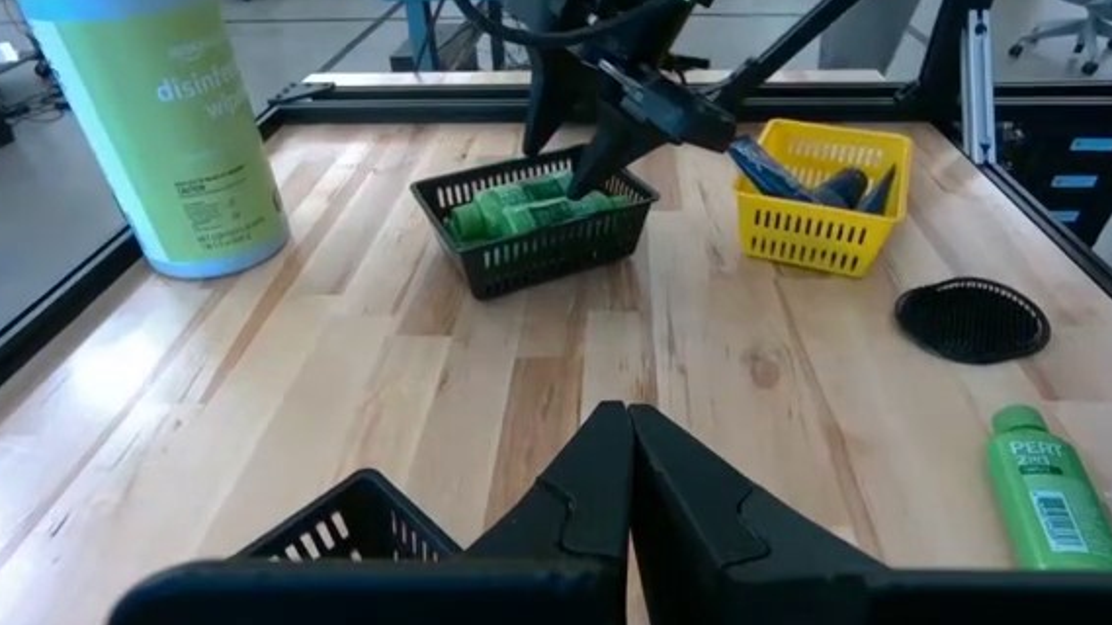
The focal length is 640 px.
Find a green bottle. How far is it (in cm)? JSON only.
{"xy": [1062, 534], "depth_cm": 26.3}
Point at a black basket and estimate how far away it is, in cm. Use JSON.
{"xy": [585, 243], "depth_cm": 45.1}
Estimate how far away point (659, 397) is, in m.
0.37
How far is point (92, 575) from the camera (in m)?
0.29
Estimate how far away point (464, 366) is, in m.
0.39
